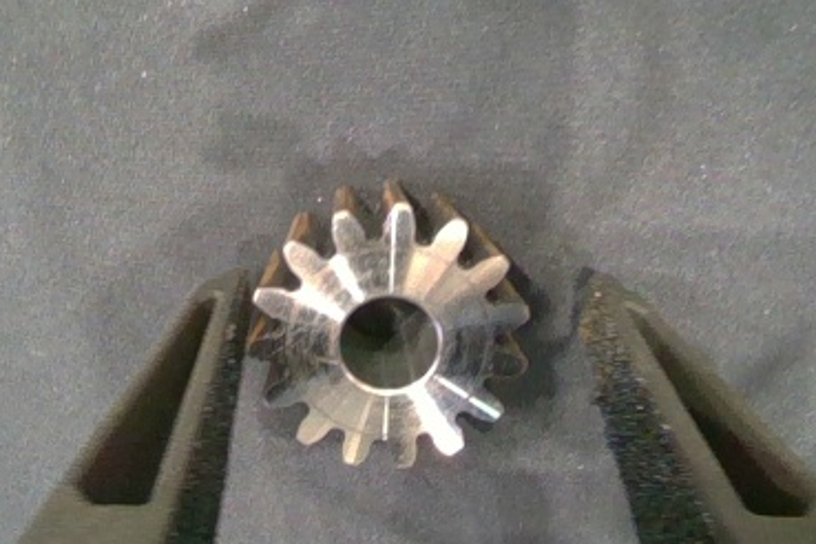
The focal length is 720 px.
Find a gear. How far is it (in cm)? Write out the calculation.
Pixel: (383, 339)
Endpoints: (267, 268), (487, 378)
Apparent size = sqrt((487 - 267)^2 + (378 - 268)^2) = 246 px
Physical size: about 3.9 cm
Depth = focal length * physical size / apparent size = 720 * 3.9 / 246 = 11.4 cm
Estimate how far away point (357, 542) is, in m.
0.147
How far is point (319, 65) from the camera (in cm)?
11.6
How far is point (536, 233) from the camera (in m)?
0.126
